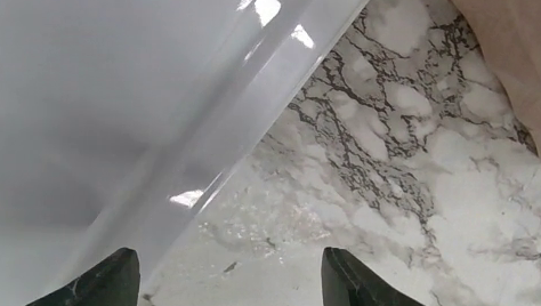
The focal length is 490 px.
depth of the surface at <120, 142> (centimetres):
16.1
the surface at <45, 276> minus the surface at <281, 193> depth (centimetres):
-2.9
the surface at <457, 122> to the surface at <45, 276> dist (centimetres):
17.8
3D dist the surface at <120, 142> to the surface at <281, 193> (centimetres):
6.9
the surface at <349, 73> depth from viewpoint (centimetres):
19.1
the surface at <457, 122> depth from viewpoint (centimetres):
21.9
